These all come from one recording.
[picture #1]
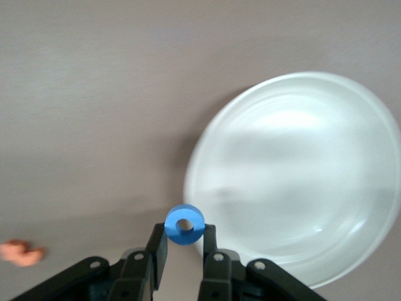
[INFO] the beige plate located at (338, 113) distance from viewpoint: 0.22 m.
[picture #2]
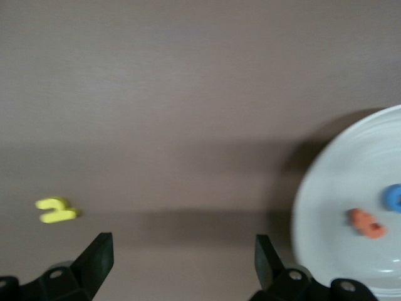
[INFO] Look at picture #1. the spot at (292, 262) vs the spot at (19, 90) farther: The spot at (292, 262).
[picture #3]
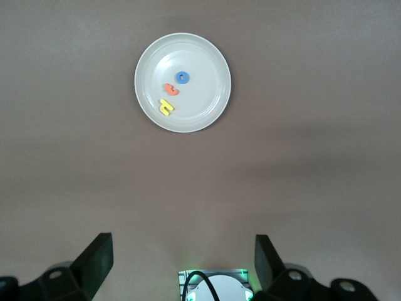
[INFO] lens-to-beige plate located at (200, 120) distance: 0.53 m.
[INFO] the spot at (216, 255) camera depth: 0.65 m.
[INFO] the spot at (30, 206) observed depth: 0.62 m.
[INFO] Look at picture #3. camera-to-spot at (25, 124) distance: 0.55 m.
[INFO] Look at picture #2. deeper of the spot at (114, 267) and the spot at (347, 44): The spot at (114, 267).
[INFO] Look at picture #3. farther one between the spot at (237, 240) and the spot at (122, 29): The spot at (237, 240).
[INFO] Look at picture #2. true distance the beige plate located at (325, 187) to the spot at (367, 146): 0.05 m.
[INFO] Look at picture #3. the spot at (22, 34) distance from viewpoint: 0.49 m.
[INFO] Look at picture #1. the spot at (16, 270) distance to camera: 0.22 m.
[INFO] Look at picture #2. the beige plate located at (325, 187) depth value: 0.22 m.
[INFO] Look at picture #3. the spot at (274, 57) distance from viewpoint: 0.50 m.
